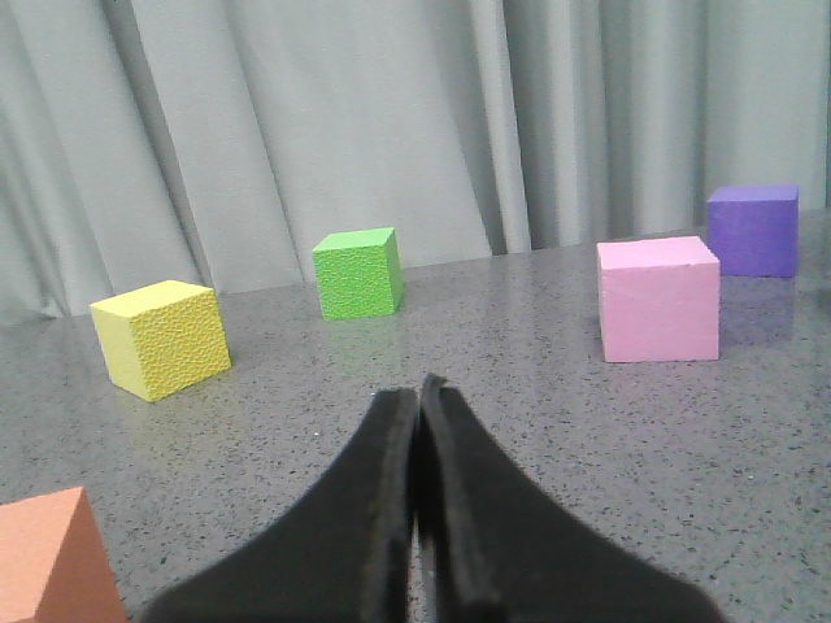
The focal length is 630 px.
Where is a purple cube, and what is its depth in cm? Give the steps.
Location: (751, 219)
Endpoints: (753, 186), (753, 275)
Span in pixels = 275 − 186 = 89 px
True span ≈ 7.2 cm
Depth = focal length × true span ÷ span in pixels = 630 × 7.2 ÷ 89 = 51.0 cm
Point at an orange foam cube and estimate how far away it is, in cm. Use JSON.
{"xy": [56, 574], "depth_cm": 17.6}
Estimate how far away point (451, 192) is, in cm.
63.4
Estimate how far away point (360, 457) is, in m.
0.090
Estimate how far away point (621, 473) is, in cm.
27.9
